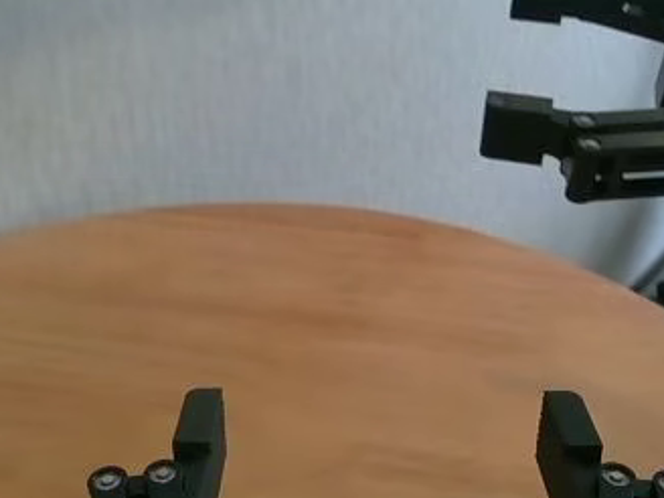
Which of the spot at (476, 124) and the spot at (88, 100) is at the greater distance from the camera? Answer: the spot at (476, 124)
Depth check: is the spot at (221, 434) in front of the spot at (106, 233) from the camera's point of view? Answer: yes
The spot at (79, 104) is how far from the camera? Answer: 56.2 cm
